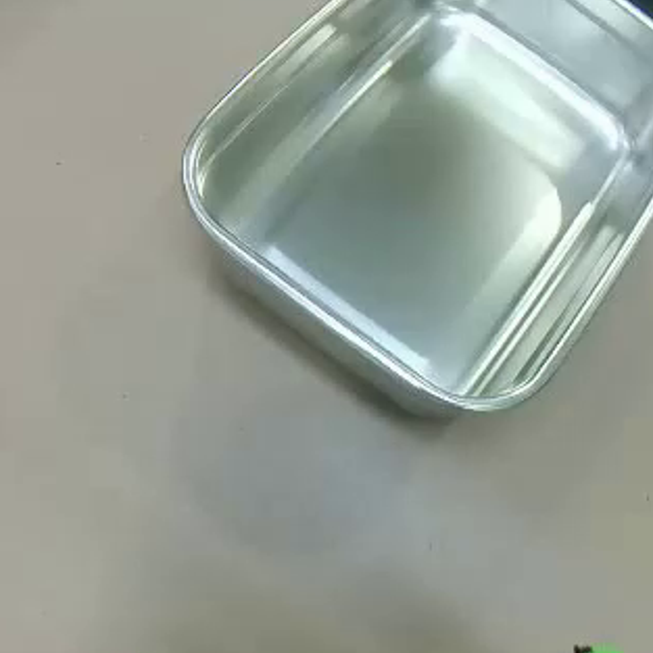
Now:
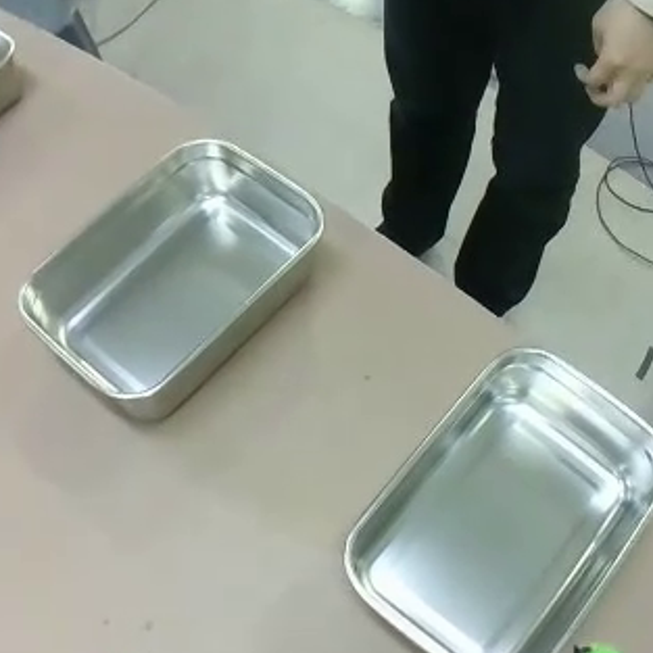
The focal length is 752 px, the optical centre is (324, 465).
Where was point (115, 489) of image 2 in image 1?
[390, 548]
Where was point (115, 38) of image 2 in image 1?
out of view
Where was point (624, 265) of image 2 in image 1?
hidden
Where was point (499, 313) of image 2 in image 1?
hidden
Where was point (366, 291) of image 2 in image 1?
out of view
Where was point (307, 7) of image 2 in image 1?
out of view
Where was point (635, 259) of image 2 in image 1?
out of view
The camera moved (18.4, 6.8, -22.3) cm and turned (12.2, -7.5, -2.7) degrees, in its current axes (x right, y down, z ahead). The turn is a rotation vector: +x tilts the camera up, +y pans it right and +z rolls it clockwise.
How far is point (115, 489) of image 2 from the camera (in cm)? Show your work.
Match in image 1: (390, 548)
Lens distortion: small
Corrected for the turn = (390, 548) rotated by (-12.2, 7.5, 2.7) degrees = (489, 726)
Parallax in x = 489 - 115 = 374 px
Pixels from centre = 489 - 324 = 165 px
Depth = (focal length * move right - pixels from centre * move ahead) / parallax = (752 * 18.4 - 165 * (-22.3)) / 374 = (13836.8 - (-3679.5)) / 374 = 17516.3 / 374 = 46.8 cm
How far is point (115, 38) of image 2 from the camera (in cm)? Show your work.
Match in image 1: out of view, so can't triangulate
Depth ≈ 188.0 cm
